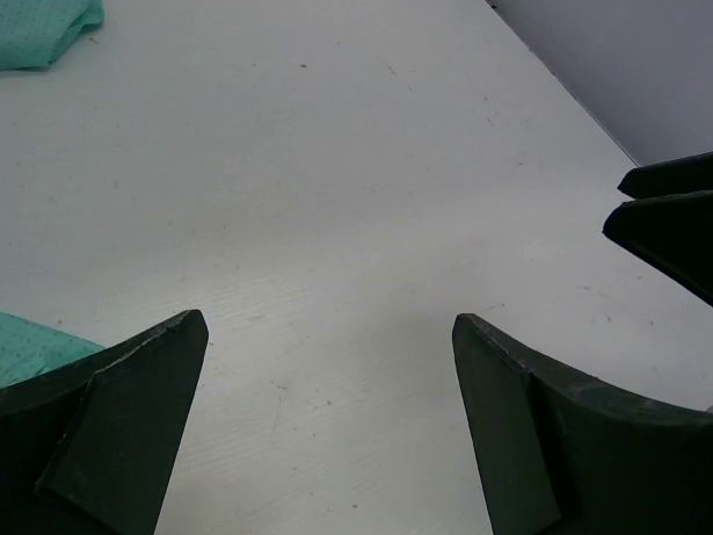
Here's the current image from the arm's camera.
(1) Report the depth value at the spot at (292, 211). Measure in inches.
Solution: About 15.2 in.
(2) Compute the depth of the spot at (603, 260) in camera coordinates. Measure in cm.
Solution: About 48.1 cm.
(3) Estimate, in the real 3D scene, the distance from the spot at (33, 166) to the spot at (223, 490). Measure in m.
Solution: About 0.272 m.
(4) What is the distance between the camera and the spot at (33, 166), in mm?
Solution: About 331 mm.
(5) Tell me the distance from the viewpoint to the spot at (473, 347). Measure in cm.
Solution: About 12.8 cm.
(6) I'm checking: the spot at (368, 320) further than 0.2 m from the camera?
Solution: Yes.
